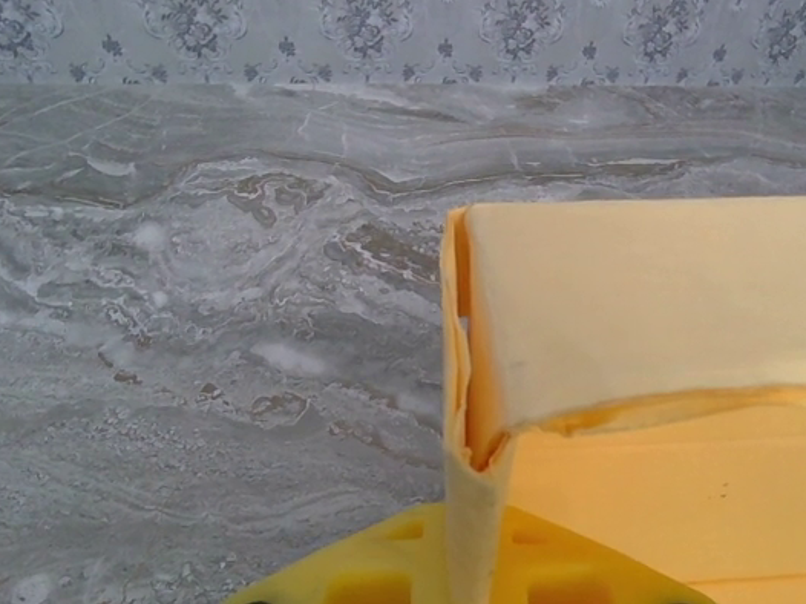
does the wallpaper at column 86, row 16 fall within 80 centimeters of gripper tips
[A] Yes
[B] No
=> [A] Yes
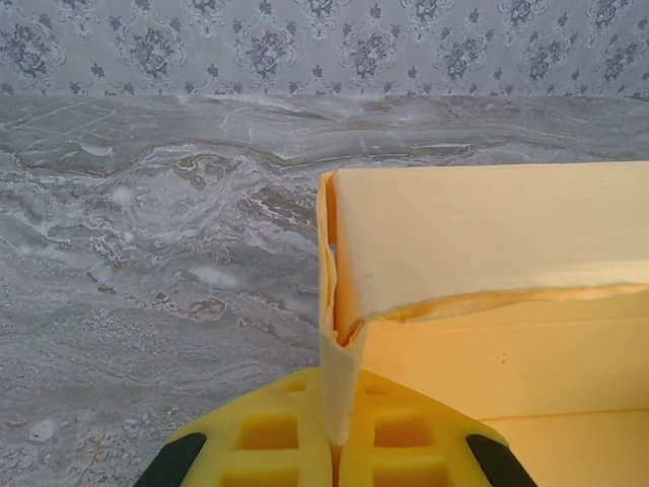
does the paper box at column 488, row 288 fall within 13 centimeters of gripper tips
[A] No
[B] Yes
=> [B] Yes
